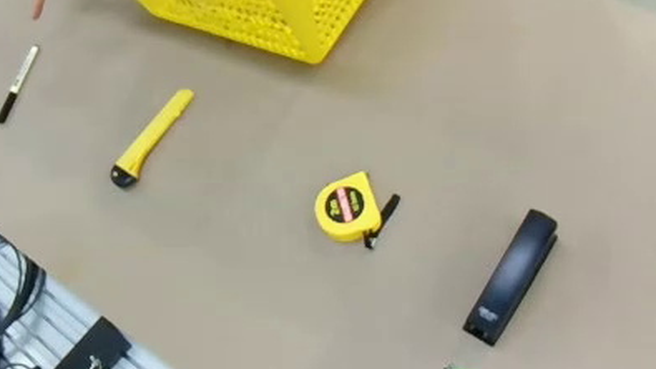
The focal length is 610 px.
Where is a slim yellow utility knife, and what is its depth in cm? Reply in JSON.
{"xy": [127, 170], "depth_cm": 70.4}
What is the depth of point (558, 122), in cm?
54.1
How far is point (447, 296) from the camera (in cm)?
52.3
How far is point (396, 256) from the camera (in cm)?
56.2
